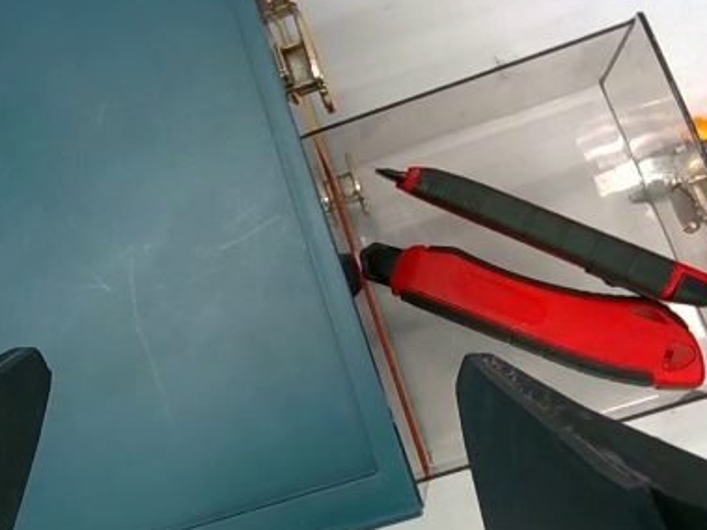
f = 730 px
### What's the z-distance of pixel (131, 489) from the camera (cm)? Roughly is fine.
22 centimetres

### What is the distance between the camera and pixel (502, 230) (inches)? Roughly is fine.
13 inches

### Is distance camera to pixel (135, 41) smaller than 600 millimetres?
Yes

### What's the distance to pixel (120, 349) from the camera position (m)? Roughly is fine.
0.23 metres

